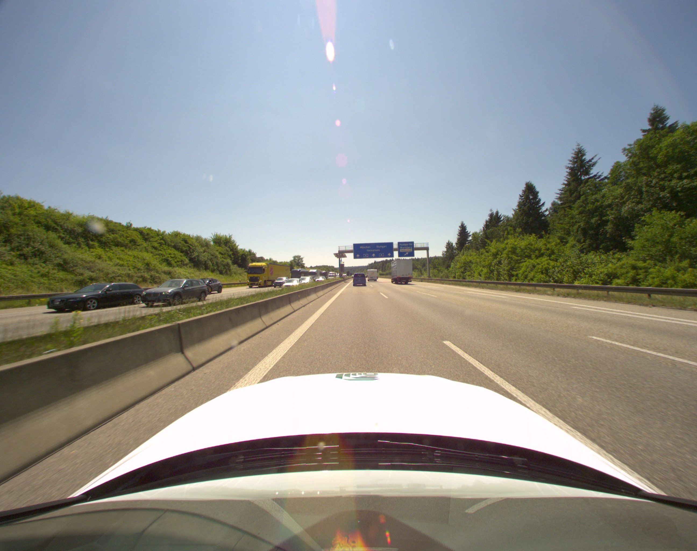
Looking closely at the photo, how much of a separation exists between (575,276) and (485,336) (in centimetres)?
2083

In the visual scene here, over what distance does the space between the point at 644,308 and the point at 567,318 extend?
4.65m

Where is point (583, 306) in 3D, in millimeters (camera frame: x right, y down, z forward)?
(9677, 1331, 10989)

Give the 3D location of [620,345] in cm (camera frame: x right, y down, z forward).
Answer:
(535, 141, 523)

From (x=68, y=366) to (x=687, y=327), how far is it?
12015mm

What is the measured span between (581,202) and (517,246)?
2832cm

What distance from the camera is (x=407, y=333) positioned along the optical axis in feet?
21.6

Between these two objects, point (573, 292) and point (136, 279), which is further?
point (136, 279)

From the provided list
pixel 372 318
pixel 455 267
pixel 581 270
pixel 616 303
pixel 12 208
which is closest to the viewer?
pixel 372 318

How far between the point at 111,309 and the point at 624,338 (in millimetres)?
20928

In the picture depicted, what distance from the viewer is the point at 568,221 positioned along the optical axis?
54.9m

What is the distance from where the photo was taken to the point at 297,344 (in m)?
5.77

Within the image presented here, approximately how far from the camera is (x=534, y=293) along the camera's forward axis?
57.0 feet

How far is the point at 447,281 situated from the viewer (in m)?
39.9

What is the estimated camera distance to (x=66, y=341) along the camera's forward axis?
3.60 m

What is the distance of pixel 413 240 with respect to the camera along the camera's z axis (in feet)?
197

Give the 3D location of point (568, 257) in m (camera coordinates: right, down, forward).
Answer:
(18.25, -1.39, 22.14)

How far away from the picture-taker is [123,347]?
323 centimetres

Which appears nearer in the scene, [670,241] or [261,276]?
[670,241]

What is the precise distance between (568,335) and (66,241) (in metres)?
41.0

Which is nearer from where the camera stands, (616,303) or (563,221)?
(616,303)

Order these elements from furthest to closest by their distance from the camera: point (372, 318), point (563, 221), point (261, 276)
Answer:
point (563, 221) → point (261, 276) → point (372, 318)

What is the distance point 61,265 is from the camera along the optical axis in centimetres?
2351
